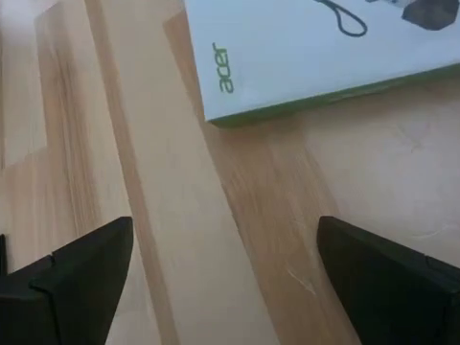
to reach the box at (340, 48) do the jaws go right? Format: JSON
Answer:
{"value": true}
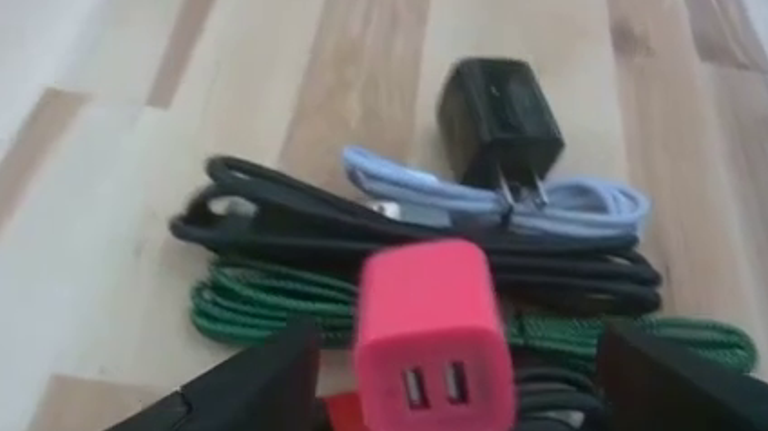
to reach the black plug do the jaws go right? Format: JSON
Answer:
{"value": true}
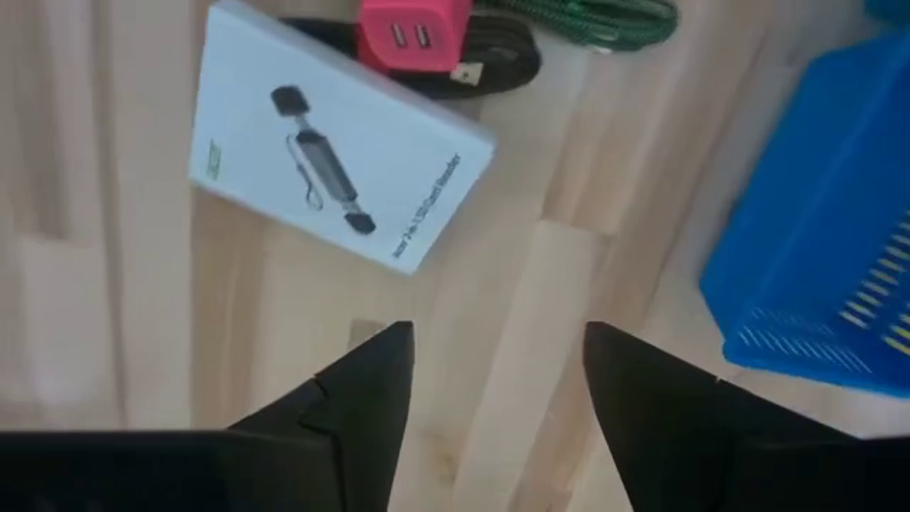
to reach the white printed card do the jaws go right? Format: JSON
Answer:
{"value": false}
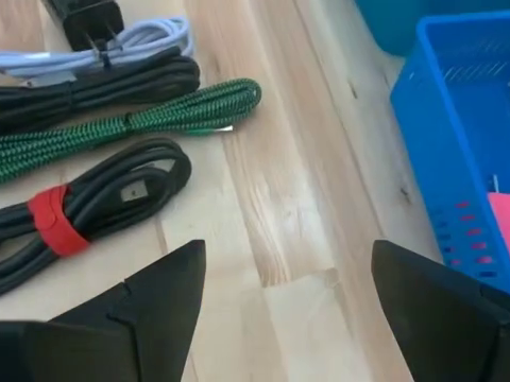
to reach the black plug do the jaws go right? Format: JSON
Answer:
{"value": false}
